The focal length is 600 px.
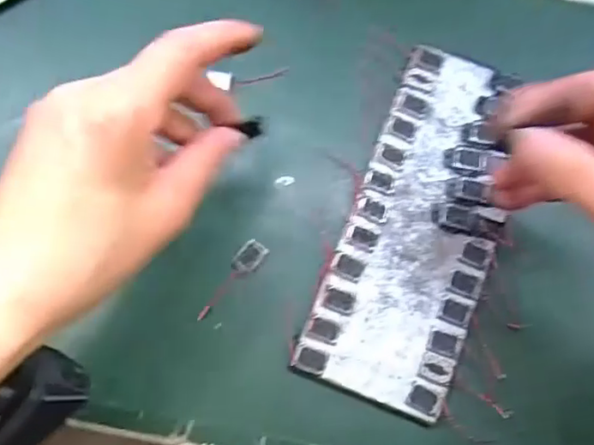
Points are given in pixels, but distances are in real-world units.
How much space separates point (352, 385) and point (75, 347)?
0.144 metres

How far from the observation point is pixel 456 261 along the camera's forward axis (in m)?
0.324

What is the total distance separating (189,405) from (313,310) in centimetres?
8.1

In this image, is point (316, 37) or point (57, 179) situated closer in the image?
point (57, 179)

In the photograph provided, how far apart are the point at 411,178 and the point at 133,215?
0.540 feet

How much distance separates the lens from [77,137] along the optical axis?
0.718ft

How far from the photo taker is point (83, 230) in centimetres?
22.1

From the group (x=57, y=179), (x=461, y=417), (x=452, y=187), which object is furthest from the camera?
(x=452, y=187)

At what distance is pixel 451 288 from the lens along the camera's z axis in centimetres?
32.0

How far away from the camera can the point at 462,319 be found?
316mm

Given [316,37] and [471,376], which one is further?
[316,37]

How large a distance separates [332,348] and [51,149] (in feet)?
0.556

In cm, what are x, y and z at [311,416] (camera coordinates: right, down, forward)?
(0.8, 10.0, 31.1)

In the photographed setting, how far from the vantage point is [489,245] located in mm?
325

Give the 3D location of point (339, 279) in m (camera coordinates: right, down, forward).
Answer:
(0.023, 0.030, 0.322)

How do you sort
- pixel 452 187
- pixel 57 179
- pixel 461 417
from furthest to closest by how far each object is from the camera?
1. pixel 452 187
2. pixel 461 417
3. pixel 57 179

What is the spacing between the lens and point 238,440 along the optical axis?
12.30 inches

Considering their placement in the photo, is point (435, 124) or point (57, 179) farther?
point (435, 124)

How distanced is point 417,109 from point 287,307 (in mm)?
136

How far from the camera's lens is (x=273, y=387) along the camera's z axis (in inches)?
12.51

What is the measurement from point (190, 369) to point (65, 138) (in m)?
0.152

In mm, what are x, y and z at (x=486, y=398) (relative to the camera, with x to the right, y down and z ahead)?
(97, 90, 302)

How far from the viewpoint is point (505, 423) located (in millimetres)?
298
